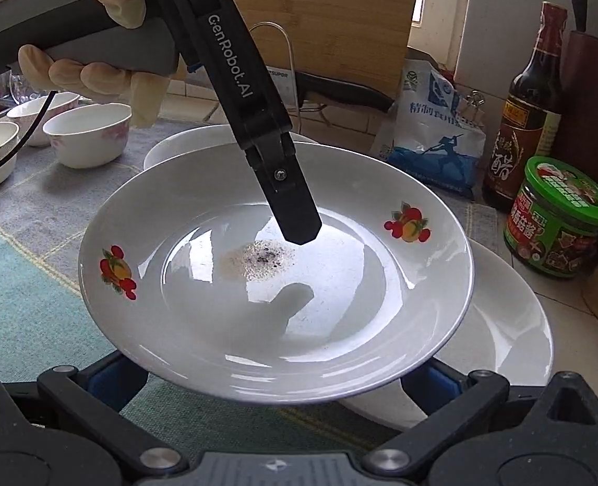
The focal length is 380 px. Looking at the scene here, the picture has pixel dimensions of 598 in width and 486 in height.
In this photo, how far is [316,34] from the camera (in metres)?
0.457

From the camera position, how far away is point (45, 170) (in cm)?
38.1

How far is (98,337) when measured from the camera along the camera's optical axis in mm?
214

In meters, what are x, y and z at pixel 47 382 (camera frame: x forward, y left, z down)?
(0.072, 0.058, 0.032)

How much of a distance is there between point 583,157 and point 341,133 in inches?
13.03

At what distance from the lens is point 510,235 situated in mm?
340

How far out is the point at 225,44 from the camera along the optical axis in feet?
0.391

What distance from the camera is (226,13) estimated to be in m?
0.118

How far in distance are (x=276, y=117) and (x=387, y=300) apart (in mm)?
90

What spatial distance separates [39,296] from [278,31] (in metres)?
0.428

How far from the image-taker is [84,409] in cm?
6.4

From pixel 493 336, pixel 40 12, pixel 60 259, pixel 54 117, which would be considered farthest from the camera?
pixel 54 117

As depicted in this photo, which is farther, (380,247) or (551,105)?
(551,105)

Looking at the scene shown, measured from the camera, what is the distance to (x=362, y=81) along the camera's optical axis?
0.457 m

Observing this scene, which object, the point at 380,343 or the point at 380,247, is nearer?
the point at 380,343

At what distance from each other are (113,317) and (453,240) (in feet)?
0.464

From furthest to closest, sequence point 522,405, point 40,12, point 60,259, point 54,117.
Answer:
point 54,117 > point 60,259 > point 40,12 > point 522,405

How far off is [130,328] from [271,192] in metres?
0.075

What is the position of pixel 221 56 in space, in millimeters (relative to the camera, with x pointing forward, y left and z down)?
(120, 26, -64)

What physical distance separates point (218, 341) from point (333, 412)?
88 millimetres

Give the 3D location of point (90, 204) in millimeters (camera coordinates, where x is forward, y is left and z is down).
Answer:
(331, 198, -38)

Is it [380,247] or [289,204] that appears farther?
[380,247]

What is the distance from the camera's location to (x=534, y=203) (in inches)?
12.01
